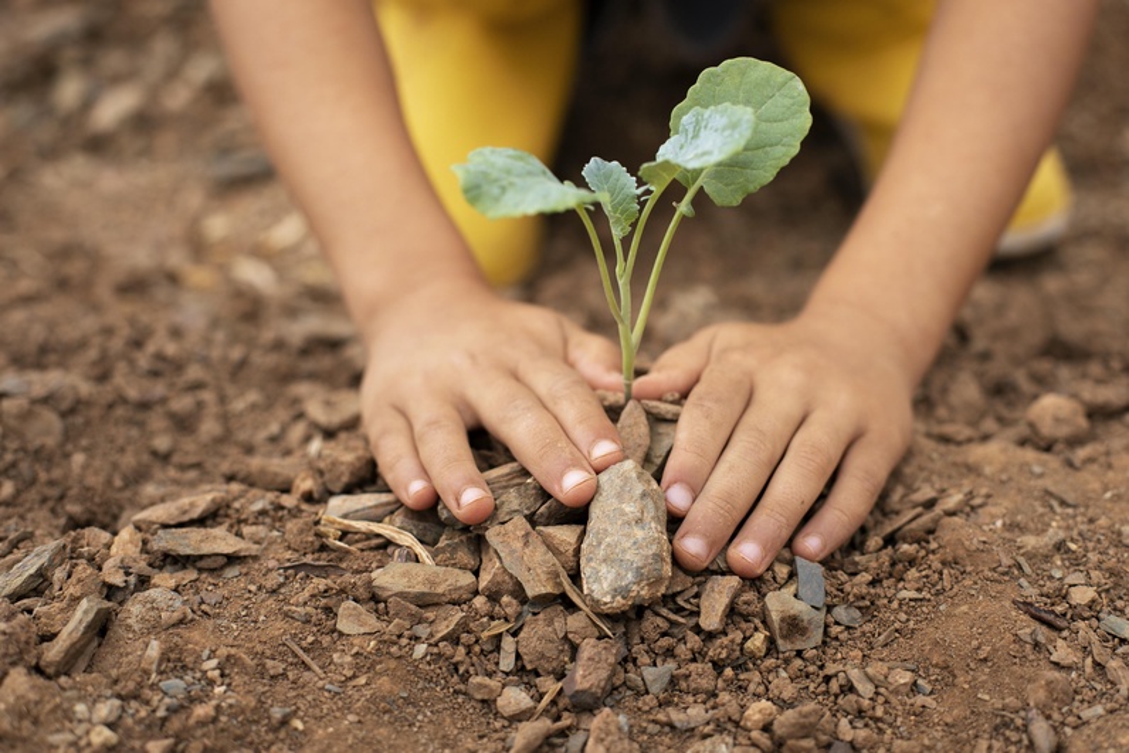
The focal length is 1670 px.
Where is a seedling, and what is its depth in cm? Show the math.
Position in the image: (692, 158)
Opposite edges: (491, 217), (809, 101)
Apparent size = √((809 − 491)² + (217 − 101)²) = 338 px
Actual size ≈ 10.1 cm
Depth = focal length × actual size / apparent size = 1670 × 10.1 / 338 = 49.9 cm
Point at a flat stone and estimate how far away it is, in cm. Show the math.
Position in the image: (626, 540)
Opposite edges: (620, 611), (631, 461)
Apparent size = √((631 − 620)² + (611 − 461)²) = 150 px
Actual size ≈ 4.7 cm
Depth = focal length × actual size / apparent size = 1670 × 4.7 / 150 = 52.3 cm
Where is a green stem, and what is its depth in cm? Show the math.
Position in the image: (660, 264)
Opposite edges: (631, 346), (699, 177)
Apparent size = √((699 − 631)² + (346 − 177)²) = 182 px
Actual size ≈ 5.9 cm
Depth = focal length × actual size / apparent size = 1670 × 5.9 / 182 = 54.1 cm
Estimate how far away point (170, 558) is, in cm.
55.5
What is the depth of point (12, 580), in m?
0.53
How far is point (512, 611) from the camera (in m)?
0.53
